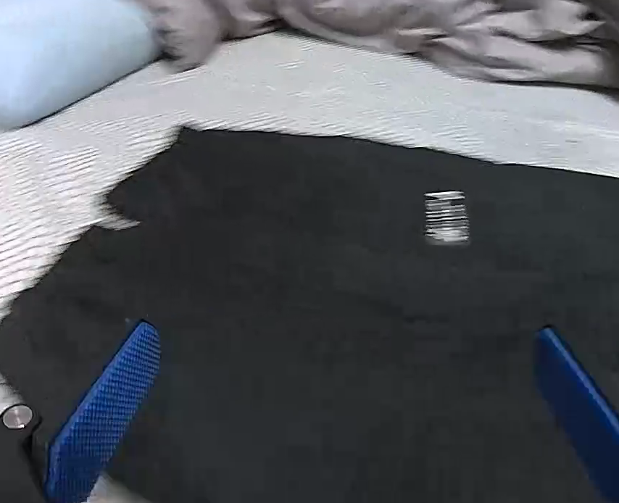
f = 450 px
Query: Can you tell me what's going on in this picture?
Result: Two blue gripper fingers reach over a dark piece of fabric with a small white label, spread on a pale surface near a light blue pillow and rumpled grey bedding.
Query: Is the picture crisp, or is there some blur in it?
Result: Somewhat blurry
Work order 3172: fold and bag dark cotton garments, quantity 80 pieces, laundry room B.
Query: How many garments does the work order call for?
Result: 80 pieces
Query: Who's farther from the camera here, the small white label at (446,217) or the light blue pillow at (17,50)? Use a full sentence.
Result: Of the small white label at (446,217) and the light blue pillow at (17,50), the one sitting further away is the light blue pillow.
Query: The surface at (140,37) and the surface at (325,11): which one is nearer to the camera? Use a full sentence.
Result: In the comparison between the surface at (140,37) and the surface at (325,11), the closer to the camera is the surface at (140,37).
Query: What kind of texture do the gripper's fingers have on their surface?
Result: A fine grid-like texture
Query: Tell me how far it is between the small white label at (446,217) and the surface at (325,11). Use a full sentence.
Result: A straight line from the small white label at (446,217) to the surface at (325,11) would be 20.2 inches long.
